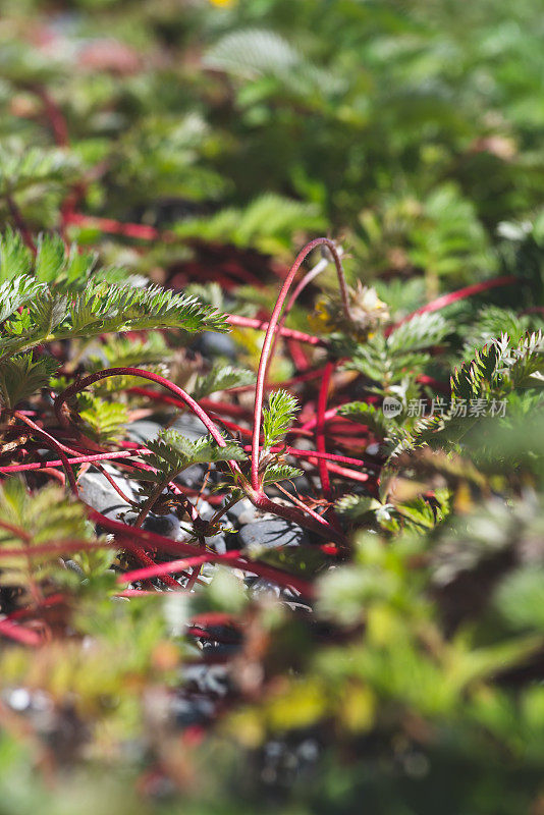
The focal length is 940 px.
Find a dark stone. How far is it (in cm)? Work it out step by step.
Position in the image: (271, 534)
Endpoints: (238, 536), (306, 533)
Size in pixels = sqrt((306 - 238)^2 + (536 - 533)^2) = 68 px
True size: about 2.3 cm
Depth = focal length * true size / size in pixels = 940 * 2.3 / 68 = 31.8 cm
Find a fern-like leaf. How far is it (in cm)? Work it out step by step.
Position in the image: (222, 380)
Endpoints: (193, 389), (253, 373)
Size in pixels = sqrt((253 - 193)^2 + (389 - 373)^2) = 62 px
True size: about 2.2 cm
Depth = focal length * true size / size in pixels = 940 * 2.2 / 62 = 33.4 cm
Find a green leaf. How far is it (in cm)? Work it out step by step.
Position in the image: (185, 454)
Endpoints: (146, 459), (239, 446)
Size in pixels = sqrt((239 - 146)^2 + (459 - 446)^2) = 94 px
True size: about 2.9 cm
Depth = focal length * true size / size in pixels = 940 * 2.9 / 94 = 29.0 cm
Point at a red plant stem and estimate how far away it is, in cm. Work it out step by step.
Position in the image: (208, 424)
Endpoints: (90, 375), (342, 538)
Size in pixels = sqrt((342 - 90)^2 + (538 - 375)^2) = 300 px
True size: about 9.7 cm
Depth = focal length * true size / size in pixels = 940 * 9.7 / 300 = 30.4 cm
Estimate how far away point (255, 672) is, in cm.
23.2
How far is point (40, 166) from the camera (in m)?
0.403
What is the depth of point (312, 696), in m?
0.221
